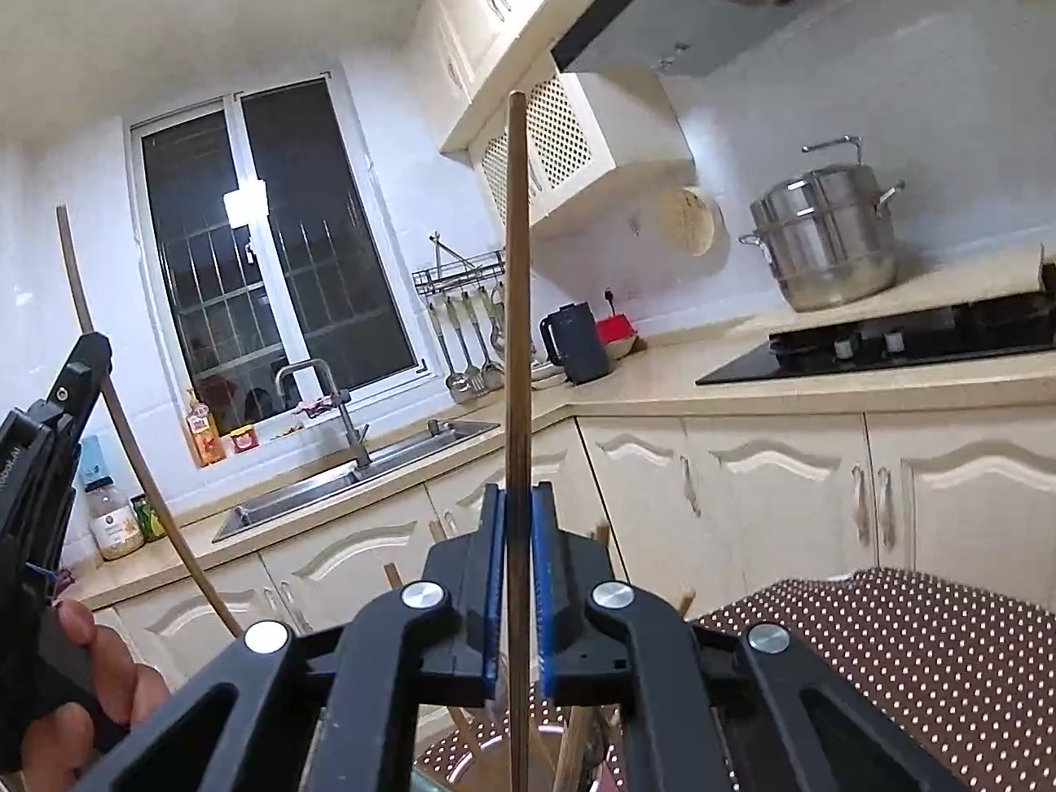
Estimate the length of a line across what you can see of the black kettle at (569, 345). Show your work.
True size ≈ 16.3 cm
Endpoints: (548, 354), (598, 335)
Apparent size = √((598 - 548)² + (354 - 335)²) = 53 px
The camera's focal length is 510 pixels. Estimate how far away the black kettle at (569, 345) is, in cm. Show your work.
Depth = focal length × true size / apparent size = 510 × 16.3 / 53 = 156.8 cm
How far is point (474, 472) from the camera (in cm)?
119.1
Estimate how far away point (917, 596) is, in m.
0.286
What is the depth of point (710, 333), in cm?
146.0
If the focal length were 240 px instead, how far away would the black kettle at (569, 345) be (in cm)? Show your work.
Depth = focal length × true size / apparent size = 240 × 16.3 / 53 = 73.8 cm
